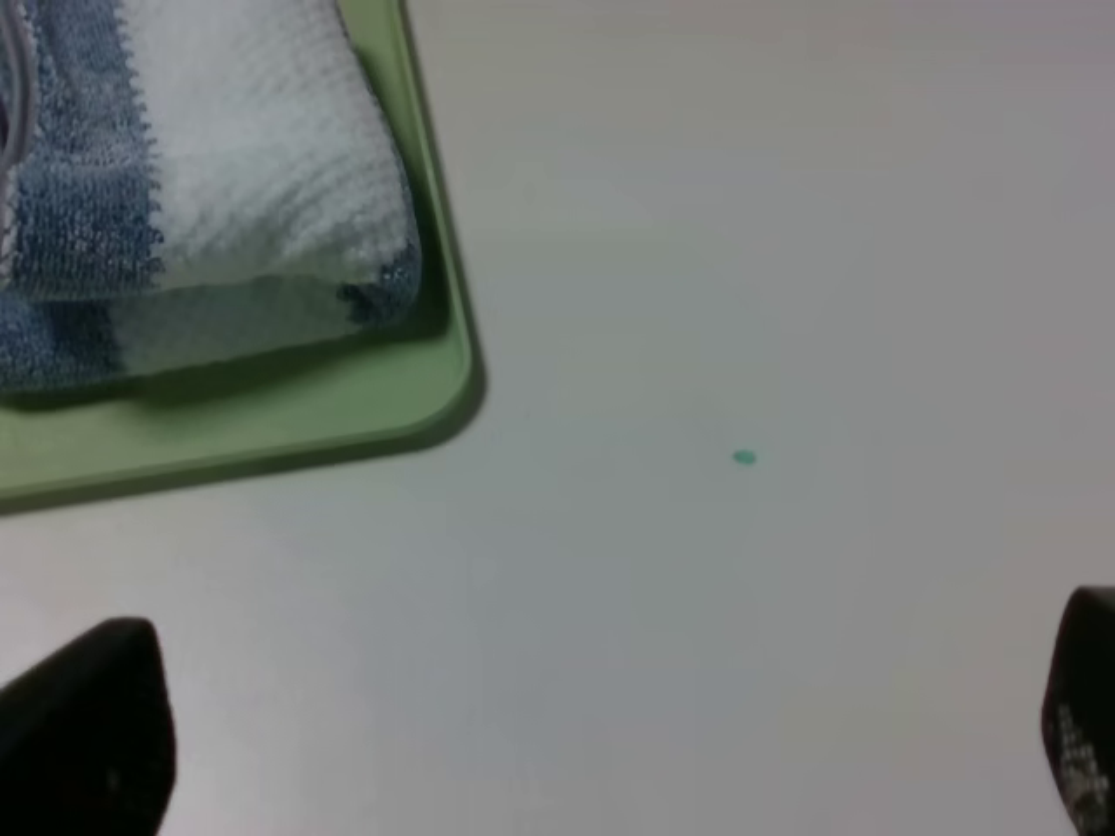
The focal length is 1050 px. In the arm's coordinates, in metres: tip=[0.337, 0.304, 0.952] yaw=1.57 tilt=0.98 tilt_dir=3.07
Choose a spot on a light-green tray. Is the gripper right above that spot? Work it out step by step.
Light-green tray: pixel (385, 392)
Spot straight below the gripper: below the picture
Gap right in the picture ≈ -0.048 m
Gap up in the picture ≈ 0.185 m
Picture right, in the arm's axes = (cos(yaw), sin(yaw)) = (cos(1.57), sin(1.57)) = (0.001, 1.000)
Picture up, in the arm's axes = (-sin(yaw), cos(yaw)) = (-1.000, 0.001)
Move = gap right × picture right + gap up × picture up = -0.048 × (0.001, 1.000) + 0.185 × (-1.000, 0.001) = (-0.185, -0.048) m
Goal = tip + move = (0.337, 0.304) + (-0.185, -0.048) = (0.152, 0.256) m
Length of the move = √((-0.185)² + (-0.048)²) = 0.191 m
Lined up (within 0.02 m)? 0.191 ≥ 0.02, so no
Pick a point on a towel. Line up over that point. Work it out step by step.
Towel: pixel (206, 208)
Spot straight below the gripper: below the picture
Gap right in the picture ≈ -0.100 m
Gap up in the picture ≈ 0.196 m
Picture right, in the arm's axes = (cos(yaw), sin(yaw)) = (cos(1.57), sin(1.57)) = (0.001, 1.000)
Picture up, in the arm's axes = (-sin(yaw), cos(yaw)) = (-1.000, 0.001)
Move = gap right × picture right + gap up × picture up = -0.100 × (0.001, 1.000) + 0.196 × (-1.000, 0.001) = (-0.196, -0.100) m
Goal = tip + move = (0.337, 0.304) + (-0.196, -0.100) = (0.141, 0.204) m
Length of the move = √((-0.196)² + (-0.100)²) = 0.220 m
Lined up already (within 0.02 m)? 0.220 ≥ 0.02, so no
